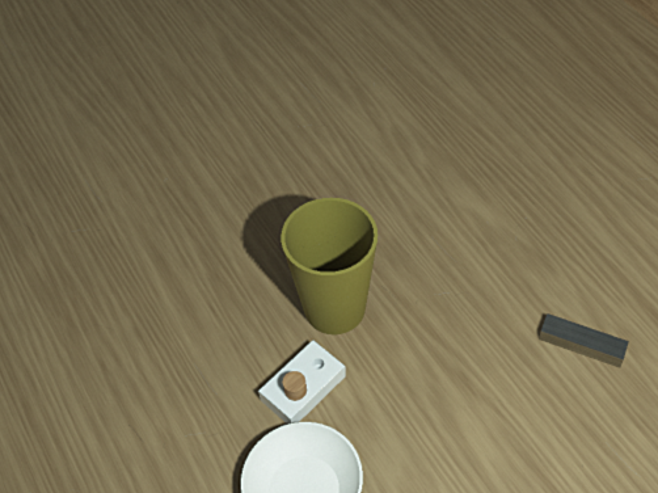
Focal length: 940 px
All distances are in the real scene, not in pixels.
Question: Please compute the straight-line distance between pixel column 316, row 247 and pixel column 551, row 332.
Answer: 21 cm

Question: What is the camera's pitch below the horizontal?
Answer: 54 degrees

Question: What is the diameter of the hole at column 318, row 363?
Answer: 1 cm

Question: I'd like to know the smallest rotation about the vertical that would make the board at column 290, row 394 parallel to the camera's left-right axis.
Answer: 46 degrees

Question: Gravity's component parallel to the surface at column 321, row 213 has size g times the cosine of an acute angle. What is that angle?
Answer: 6 degrees

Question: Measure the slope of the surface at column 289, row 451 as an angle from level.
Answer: 46 degrees

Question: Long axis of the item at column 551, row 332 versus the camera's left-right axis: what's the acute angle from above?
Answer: 25 degrees

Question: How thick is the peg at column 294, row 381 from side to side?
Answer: 2 cm

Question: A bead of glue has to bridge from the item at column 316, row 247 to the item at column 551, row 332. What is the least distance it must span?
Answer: 15 cm

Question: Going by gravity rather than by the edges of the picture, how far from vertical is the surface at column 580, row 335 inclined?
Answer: 90 degrees

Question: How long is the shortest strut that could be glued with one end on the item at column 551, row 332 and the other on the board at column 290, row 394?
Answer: 17 cm

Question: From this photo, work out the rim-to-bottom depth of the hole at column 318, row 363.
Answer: 1 cm

